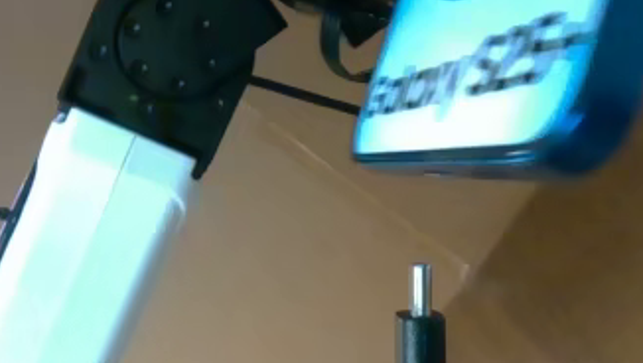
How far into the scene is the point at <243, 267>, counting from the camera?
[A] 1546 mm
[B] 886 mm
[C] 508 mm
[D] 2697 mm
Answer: B
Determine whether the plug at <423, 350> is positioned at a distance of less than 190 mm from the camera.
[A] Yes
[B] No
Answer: A
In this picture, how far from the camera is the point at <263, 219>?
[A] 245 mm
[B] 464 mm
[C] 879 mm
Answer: C
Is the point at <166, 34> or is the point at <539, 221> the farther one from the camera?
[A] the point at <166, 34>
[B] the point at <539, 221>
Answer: B
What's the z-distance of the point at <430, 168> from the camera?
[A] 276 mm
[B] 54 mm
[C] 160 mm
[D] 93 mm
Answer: D
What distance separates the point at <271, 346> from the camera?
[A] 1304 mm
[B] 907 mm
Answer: B
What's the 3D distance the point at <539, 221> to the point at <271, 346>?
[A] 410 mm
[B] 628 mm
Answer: A
